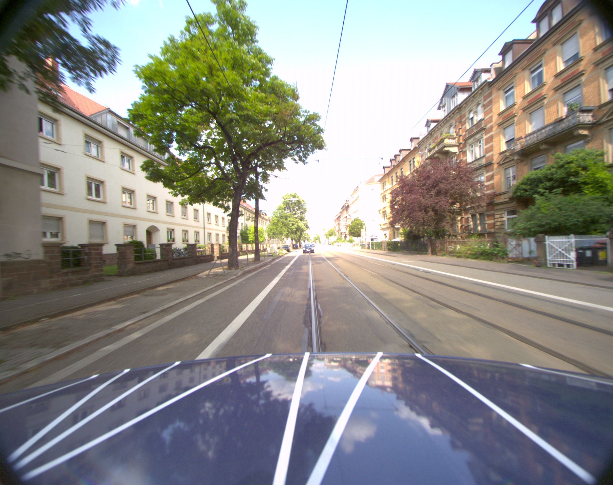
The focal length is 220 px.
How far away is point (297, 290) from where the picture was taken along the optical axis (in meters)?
7.65

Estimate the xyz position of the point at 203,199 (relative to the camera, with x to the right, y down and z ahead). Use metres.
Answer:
(-7.43, -3.20, 15.29)

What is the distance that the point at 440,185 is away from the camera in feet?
56.2

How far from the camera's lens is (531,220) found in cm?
1287

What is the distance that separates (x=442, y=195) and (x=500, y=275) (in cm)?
1059

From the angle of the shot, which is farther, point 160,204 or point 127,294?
point 160,204

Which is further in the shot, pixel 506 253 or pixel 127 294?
pixel 506 253

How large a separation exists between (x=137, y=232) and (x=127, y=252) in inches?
405

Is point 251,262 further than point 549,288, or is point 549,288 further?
point 251,262

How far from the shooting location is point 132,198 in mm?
18501

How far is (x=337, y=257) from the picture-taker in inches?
920

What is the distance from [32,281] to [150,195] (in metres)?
15.8

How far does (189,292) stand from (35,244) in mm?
4880

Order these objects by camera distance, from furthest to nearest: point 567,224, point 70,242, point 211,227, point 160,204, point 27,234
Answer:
point 211,227 → point 160,204 → point 70,242 → point 567,224 → point 27,234

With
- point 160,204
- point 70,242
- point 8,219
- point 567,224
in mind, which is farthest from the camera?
point 160,204

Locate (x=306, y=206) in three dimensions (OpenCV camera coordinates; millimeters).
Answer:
(-373, -9959, 56167)

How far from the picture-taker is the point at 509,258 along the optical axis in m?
12.2

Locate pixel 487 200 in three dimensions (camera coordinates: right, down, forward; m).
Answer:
(16.07, -3.95, 19.28)

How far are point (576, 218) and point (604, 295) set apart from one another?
7.93 m

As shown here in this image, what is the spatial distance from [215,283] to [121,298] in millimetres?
3466

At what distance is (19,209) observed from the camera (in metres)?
6.69

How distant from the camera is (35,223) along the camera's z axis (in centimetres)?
705

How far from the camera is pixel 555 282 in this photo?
24.6 ft
